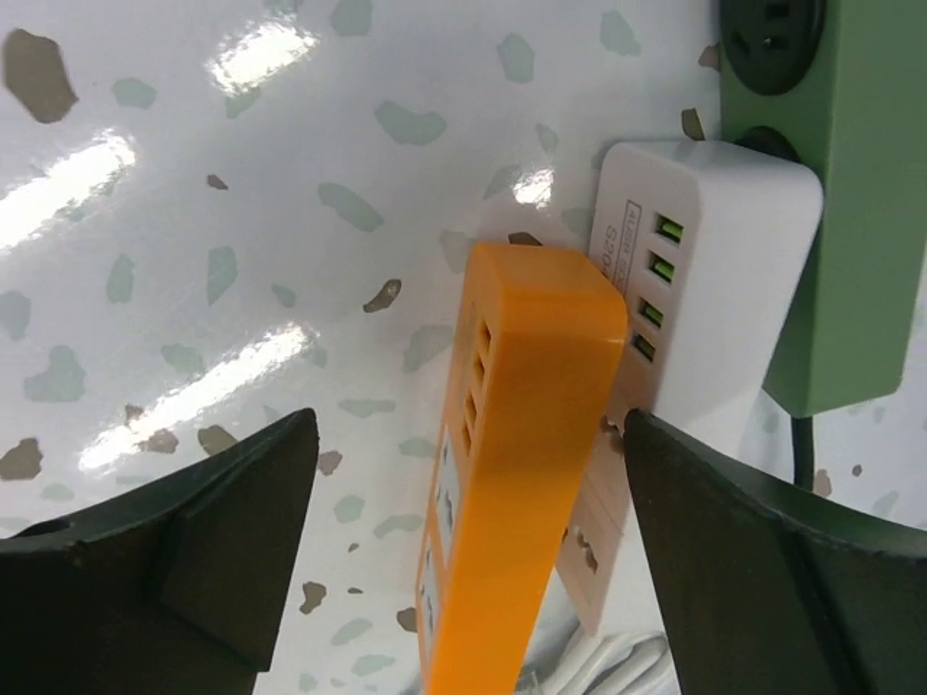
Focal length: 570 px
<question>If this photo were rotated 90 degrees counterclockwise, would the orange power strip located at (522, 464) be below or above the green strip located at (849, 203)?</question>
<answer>below</answer>
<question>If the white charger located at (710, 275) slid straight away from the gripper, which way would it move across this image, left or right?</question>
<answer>right</answer>
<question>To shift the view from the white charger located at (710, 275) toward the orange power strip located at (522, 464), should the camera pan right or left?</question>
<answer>left</answer>
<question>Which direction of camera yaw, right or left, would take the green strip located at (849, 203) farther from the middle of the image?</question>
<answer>left</answer>
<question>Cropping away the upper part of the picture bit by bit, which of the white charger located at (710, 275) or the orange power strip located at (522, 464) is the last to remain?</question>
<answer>the orange power strip</answer>
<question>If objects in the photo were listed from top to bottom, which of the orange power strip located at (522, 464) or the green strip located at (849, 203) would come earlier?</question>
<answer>the green strip</answer>
